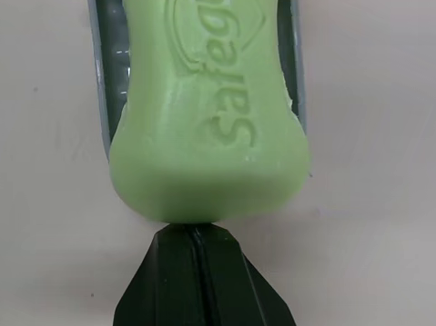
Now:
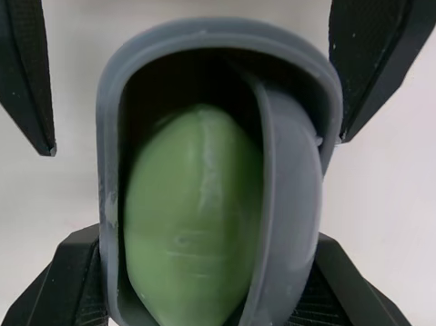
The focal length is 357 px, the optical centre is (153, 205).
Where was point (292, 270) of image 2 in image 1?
moved
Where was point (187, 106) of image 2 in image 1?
moved
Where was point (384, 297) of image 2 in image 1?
on the gripper
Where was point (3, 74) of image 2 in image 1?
moved
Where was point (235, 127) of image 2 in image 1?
moved
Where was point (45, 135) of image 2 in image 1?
moved
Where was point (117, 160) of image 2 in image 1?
moved
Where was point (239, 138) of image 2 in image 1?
moved
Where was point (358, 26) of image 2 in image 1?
moved
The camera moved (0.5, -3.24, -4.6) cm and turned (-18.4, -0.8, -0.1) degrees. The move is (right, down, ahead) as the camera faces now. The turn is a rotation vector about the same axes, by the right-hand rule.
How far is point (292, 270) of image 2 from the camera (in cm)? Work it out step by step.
Match in image 1: it moved, so can't triangulate
Estimated depth ≈ 5.9 cm
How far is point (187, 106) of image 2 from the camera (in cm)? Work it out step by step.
Match in image 1: it moved, so can't triangulate
Estimated depth ≈ 6.1 cm
